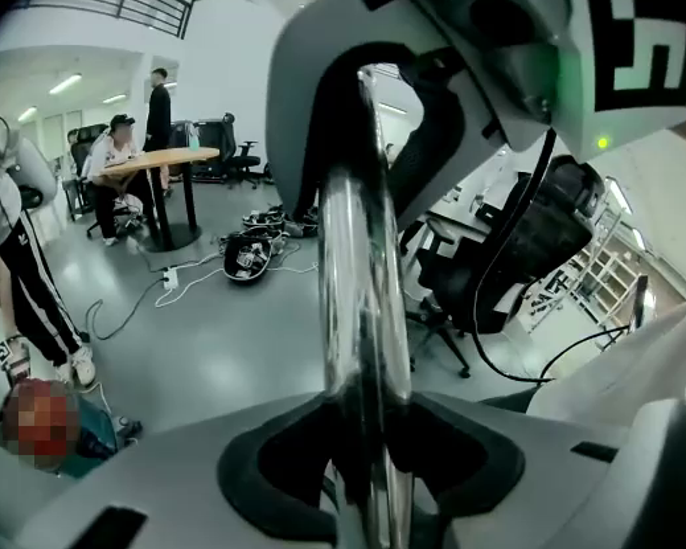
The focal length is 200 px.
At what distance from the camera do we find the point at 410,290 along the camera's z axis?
1682 millimetres

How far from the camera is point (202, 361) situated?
851mm

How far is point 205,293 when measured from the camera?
1.213 m

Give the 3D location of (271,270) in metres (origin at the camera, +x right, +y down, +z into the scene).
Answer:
(-0.554, -0.035, 1.534)

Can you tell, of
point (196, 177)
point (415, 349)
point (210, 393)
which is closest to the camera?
point (210, 393)

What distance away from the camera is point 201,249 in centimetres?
158.4

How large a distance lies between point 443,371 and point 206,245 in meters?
2.111

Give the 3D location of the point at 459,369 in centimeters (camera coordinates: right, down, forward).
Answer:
(74.4, 61.0, 106.8)

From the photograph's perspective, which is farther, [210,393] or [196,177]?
[196,177]

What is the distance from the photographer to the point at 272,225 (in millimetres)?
1927

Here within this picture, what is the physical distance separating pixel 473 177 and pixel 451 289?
319.2 cm

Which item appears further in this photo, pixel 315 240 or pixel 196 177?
pixel 196 177

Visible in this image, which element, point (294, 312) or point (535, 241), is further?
point (294, 312)

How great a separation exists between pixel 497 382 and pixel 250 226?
248.4 cm

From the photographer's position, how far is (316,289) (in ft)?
4.801

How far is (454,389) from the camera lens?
37.34 inches

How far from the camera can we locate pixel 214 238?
1.748 metres

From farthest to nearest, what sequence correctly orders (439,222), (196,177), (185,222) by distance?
(196,177) → (185,222) → (439,222)

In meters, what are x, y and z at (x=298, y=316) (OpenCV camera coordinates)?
(-0.281, 0.259, 1.216)

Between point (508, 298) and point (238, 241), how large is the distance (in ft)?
5.409

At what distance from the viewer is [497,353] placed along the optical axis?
4.018ft

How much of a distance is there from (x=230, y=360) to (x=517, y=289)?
4.542ft

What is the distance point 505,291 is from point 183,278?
1934 millimetres
